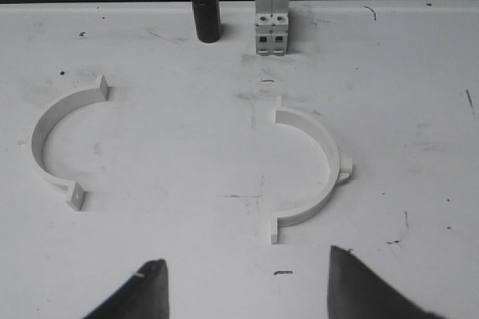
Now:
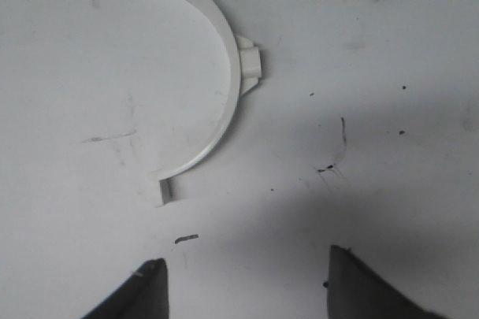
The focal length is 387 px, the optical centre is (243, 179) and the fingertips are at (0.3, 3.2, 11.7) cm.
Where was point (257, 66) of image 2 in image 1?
[350, 167]
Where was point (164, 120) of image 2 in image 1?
[281, 191]
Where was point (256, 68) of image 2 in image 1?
[349, 168]
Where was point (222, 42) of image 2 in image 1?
[325, 155]
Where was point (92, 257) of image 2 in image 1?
[210, 273]
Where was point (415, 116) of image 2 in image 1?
[458, 219]
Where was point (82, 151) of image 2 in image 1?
[223, 202]
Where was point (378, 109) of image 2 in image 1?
[431, 210]
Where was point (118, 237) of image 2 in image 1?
[233, 262]
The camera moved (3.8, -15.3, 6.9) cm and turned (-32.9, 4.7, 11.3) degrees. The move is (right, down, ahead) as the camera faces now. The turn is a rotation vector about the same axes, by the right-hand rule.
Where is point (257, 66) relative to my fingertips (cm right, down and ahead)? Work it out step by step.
Same point in image 1: (350, 167)
Lens distortion: small
Corrected for the turn = (350, 167) rotated by (32.9, -4.7, -11.3) degrees = (306, -109)
Disparity in y = -109 - 66 = -175 px
Pixels from centre = -109 - 179 = -288 px
Depth = (focal length * move down - pixels from centre * move ahead) / disparity = (387 * (-15.3) - (-288) * 6.9) / (-175) = (-5921.1 - (-1987.2)) / (-175) = -3933.9 / (-175) = 22.5 cm
Right of the camera = (x - centre x) * depth / focal length = (257 - 243) * 22.5 / 387 = 0.8 cm
Down from the camera = (y - centre y) * depth / focal length = (66 - 179) * 22.5 / 387 = -6.6 cm
From the fingertips = (right, down, depth) - fingertips = (0.8, -6.6, 22.5) - (0.3, 3.2, 11.7) = (0.5, -9.8, 10.8) cm
Would the fingertips close on that exact spot? no
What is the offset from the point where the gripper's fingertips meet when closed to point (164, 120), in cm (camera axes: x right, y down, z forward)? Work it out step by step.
Same point in image 1: (281, 191)
Lens distortion: small
Corrected for the turn = (281, 191) rotated by (32.9, -4.7, -11.3) degrees = (229, -59)
Disparity in y = -59 - 120 = -179 px
Pixels from centre = -59 - 179 = -238 px
Depth = (focal length * move down - pixels from centre * move ahead) / disparity = (387 * (-15.3) - (-238) * 6.9) / (-179) = (-5921.1 - (-1642.2)) / (-179) = -4278.9 / (-179) = 23.9 cm
Right of the camera = (x - centre x) * depth / focal length = (164 - 243) * 23.9 / 387 = -4.9 cm
Down from the camera = (y - centre y) * depth / focal length = (120 - 179) * 23.9 / 387 = -3.6 cm
From the fingertips = (right, down, depth) - fingertips = (-4.9, -3.6, 23.9) - (0.3, 3.2, 11.7) = (-5.2, -6.8, 12.2) cm
Would the fingertips close on that exact spot? no
